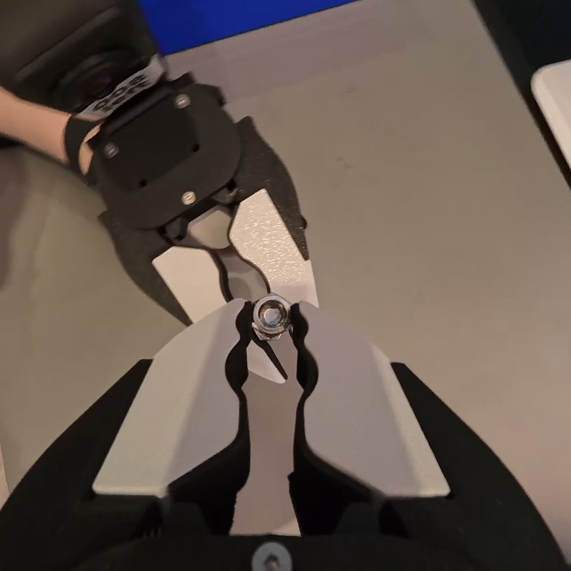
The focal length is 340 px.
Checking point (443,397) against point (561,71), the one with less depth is point (443,397).
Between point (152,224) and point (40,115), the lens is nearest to point (152,224).
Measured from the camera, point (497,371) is 30.4 centimetres away.
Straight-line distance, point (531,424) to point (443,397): 7.9 centimetres.
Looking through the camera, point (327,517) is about 25.5 centimetres away.
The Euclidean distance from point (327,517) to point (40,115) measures 39.0 centimetres.
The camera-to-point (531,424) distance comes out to 29.0 centimetres.
